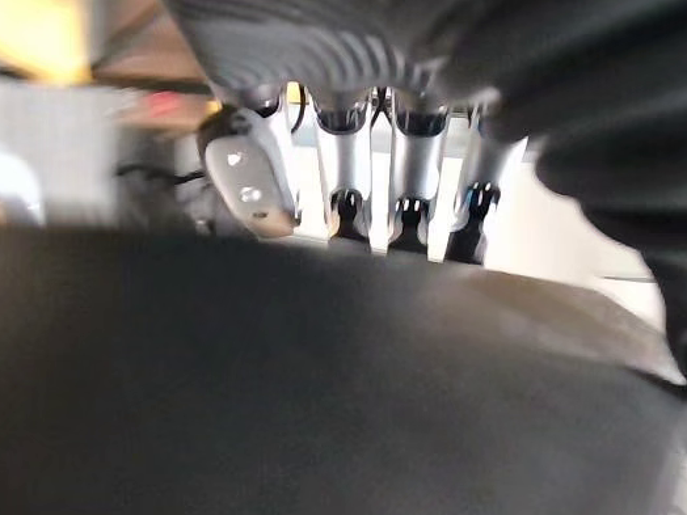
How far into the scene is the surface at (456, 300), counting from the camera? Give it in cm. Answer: 6.8 centimeters
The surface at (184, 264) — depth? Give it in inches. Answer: 2.7 inches
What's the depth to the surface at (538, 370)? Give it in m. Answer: 0.058 meters
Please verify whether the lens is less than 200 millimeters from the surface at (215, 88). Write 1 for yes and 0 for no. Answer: 1
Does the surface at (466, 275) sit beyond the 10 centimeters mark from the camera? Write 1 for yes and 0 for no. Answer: 0
